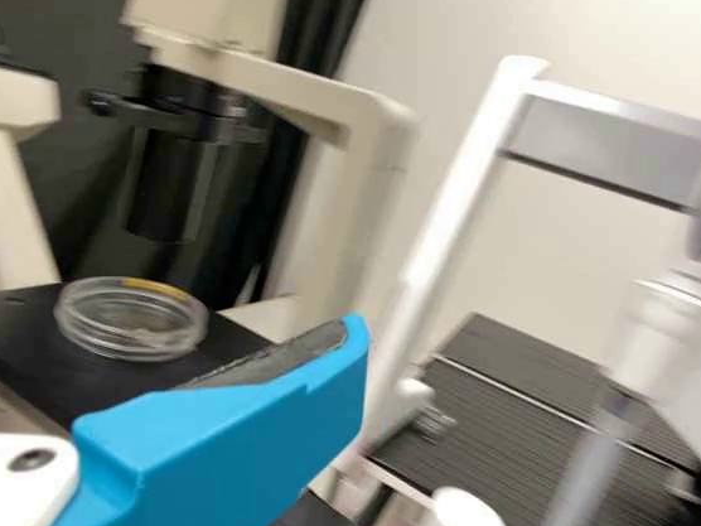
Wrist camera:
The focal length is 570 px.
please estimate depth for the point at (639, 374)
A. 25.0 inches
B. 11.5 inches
B
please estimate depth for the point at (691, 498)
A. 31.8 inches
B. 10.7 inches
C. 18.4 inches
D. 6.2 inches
C
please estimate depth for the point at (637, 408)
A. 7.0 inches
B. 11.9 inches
B
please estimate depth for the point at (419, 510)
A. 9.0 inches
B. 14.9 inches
B
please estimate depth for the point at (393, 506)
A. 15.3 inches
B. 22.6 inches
A
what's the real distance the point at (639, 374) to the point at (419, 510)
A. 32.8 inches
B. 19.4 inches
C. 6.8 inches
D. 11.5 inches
C
